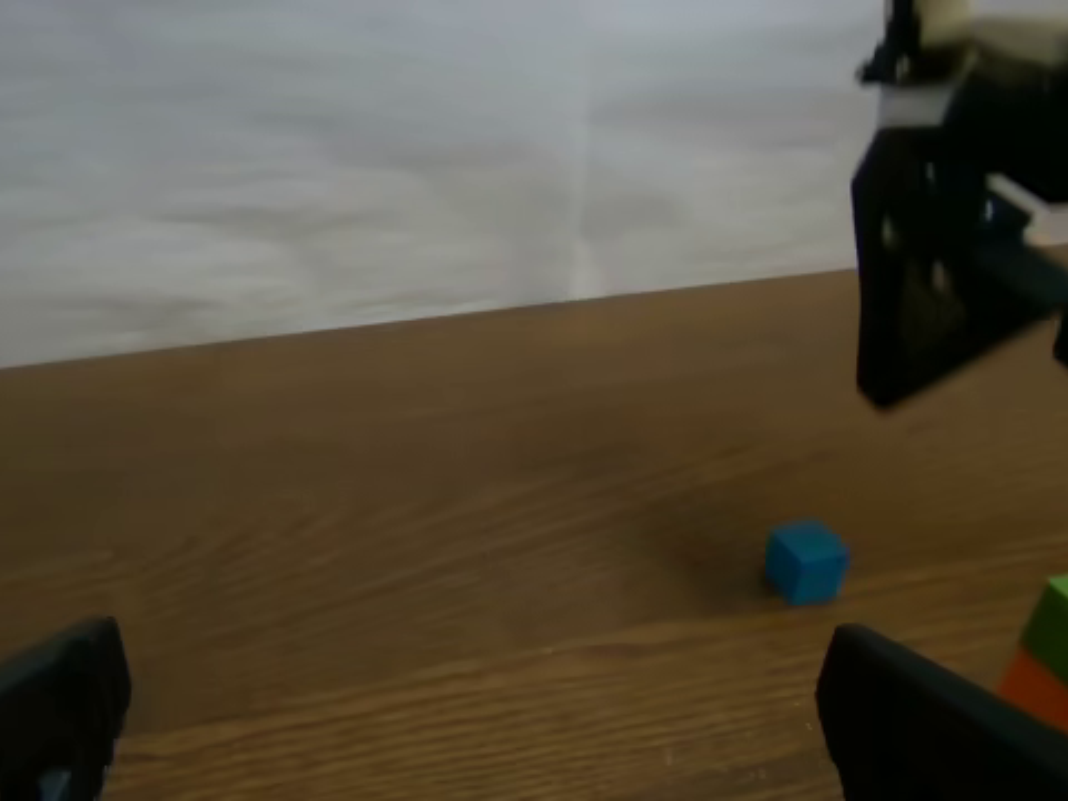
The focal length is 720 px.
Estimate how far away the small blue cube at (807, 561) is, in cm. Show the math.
Real span ≈ 3.9 cm
Endpoints: (807, 521), (807, 604)
Span in the image = 604 - 521 = 83 px
Distance from the camera = focal length * real span / span in the image = 720 * 3.9 / 83 = 33.8 cm
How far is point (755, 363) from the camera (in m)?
0.55
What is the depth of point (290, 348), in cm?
60.3
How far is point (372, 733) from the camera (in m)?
0.29
